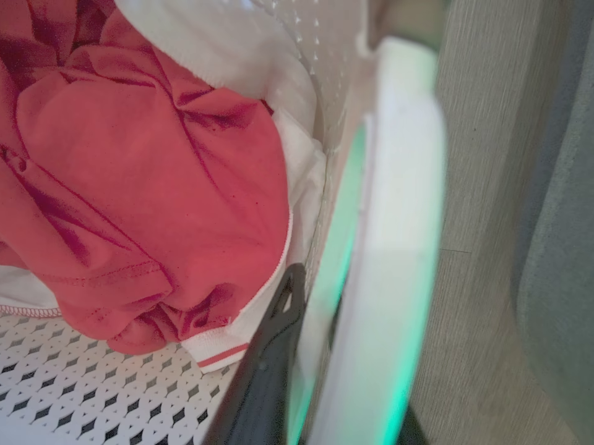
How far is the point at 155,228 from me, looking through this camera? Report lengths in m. Its depth is about 0.171 m.
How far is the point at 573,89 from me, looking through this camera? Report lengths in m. Its depth is about 0.171 m.
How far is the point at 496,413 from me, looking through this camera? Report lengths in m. Its depth is about 0.330 m.
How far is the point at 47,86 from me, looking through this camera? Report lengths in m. Its depth is about 0.167 m.
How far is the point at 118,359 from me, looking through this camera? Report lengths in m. Its depth is about 0.192 m.
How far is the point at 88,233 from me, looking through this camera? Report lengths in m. Its depth is about 0.166 m.
